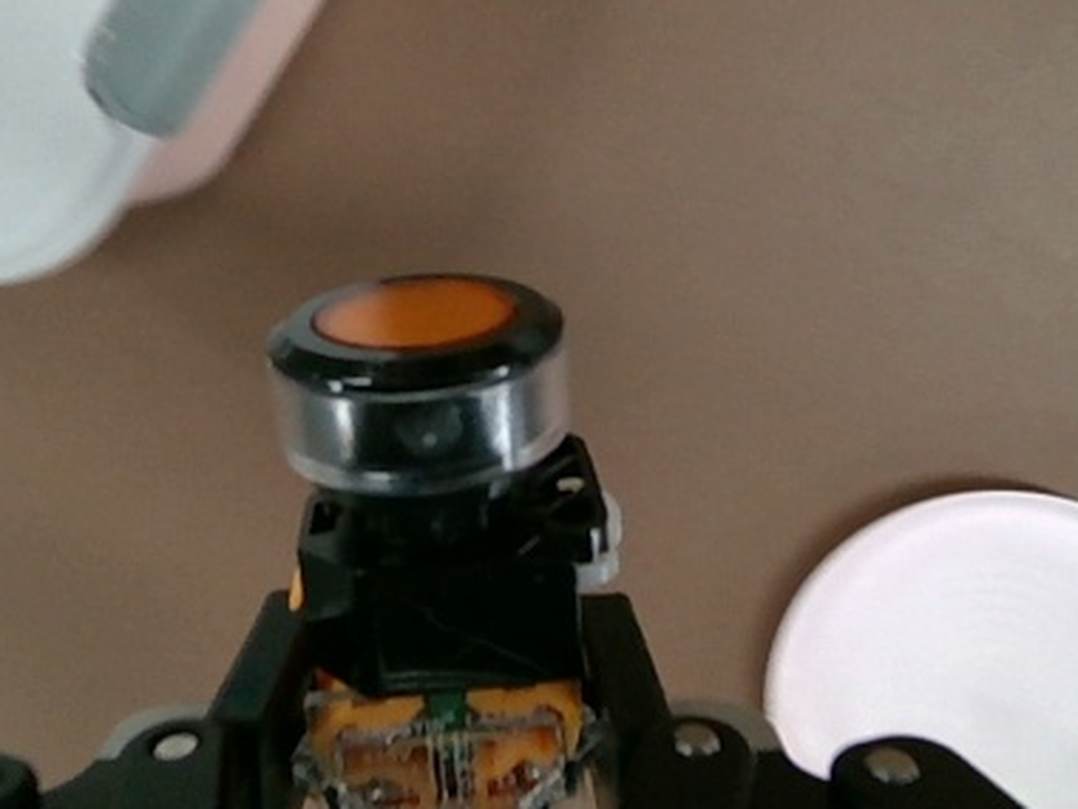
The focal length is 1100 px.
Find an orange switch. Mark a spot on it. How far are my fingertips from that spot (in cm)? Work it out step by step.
Where the fingertips would meet: pixel (450, 648), depth ~ 16.4 cm
Orange switch: pixel (418, 387), depth ~ 12.1 cm
Forward = object depth - fingertip depth = 12.1 - 16.4 = -4.3 cm
Right of the fingertips ~ -0.1 cm
Down from the fingertips ~ -4.4 cm
Straight-line distance = sqrt(forward**2 + right**2 + down**2) = sqrt((-4.3)**2 + (-0.1)**2 + (-4.4)**2) = 6.2 cm
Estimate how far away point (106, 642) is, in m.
0.518
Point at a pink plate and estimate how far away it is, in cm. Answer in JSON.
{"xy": [1014, 685], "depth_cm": 45.5}
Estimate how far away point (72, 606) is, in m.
0.520
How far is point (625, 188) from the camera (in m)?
0.467
